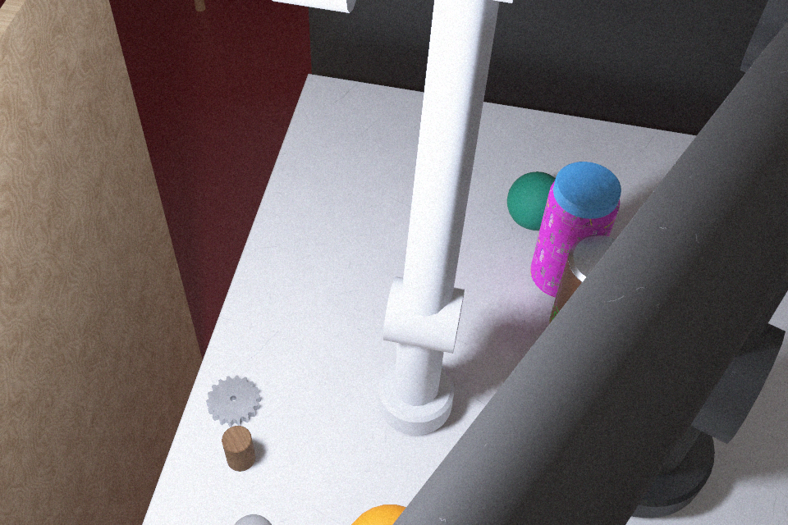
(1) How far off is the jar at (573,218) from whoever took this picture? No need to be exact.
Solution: 36 inches
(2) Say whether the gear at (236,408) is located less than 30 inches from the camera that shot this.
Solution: No
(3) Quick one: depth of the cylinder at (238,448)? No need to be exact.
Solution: 34 inches
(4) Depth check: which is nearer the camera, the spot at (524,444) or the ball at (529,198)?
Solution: The spot at (524,444)
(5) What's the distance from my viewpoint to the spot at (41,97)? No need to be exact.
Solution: 42 inches
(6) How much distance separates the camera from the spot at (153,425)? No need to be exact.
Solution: 67 inches
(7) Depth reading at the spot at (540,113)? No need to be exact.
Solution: 47 inches
